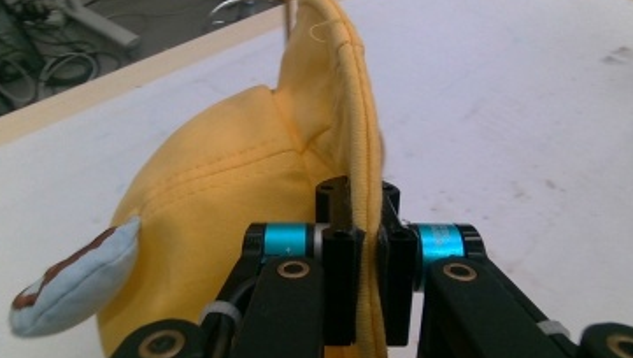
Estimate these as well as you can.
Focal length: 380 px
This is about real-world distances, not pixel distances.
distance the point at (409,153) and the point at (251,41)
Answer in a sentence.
The point at (251,41) lies at a distance from the point at (409,153) of about 23.6 cm.
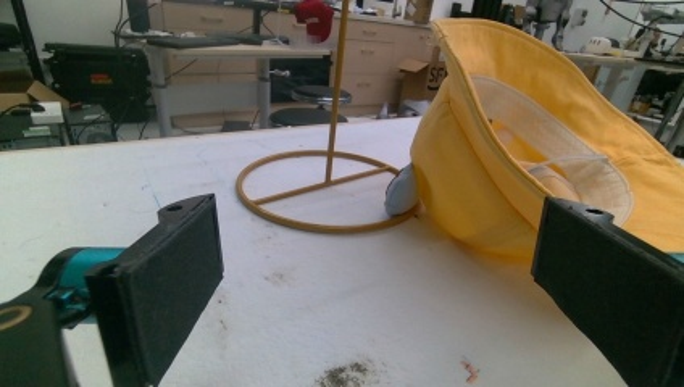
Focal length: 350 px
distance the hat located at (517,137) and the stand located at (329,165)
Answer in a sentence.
The stand located at (329,165) lies at a distance from the hat located at (517,137) of about 17.1 cm.
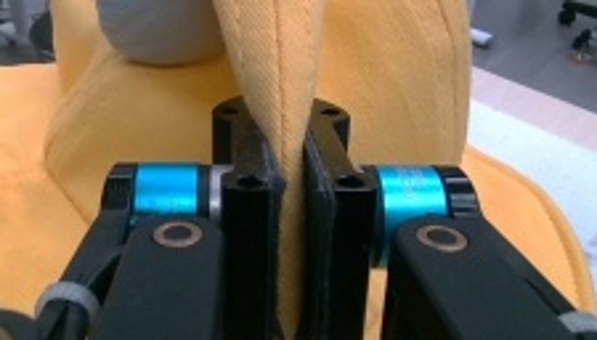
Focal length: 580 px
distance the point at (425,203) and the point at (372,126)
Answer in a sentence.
The point at (372,126) lies at a distance from the point at (425,203) of about 7.2 cm.
